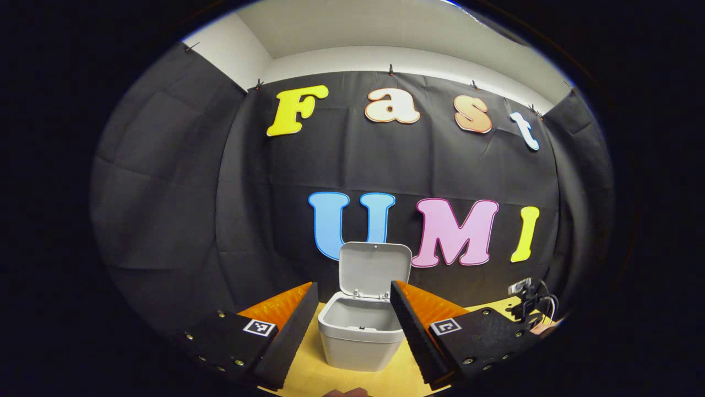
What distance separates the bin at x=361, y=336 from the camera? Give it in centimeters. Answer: I'd say 26.7 centimeters.
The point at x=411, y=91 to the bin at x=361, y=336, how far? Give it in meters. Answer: roughly 1.028 meters
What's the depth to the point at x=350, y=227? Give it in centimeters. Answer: Maybe 67.6 centimeters.
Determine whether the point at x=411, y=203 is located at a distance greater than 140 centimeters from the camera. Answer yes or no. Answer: No.
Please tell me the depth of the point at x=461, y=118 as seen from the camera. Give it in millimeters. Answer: That's 598 millimeters.
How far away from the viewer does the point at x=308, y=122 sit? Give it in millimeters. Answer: Depth: 714 millimeters.
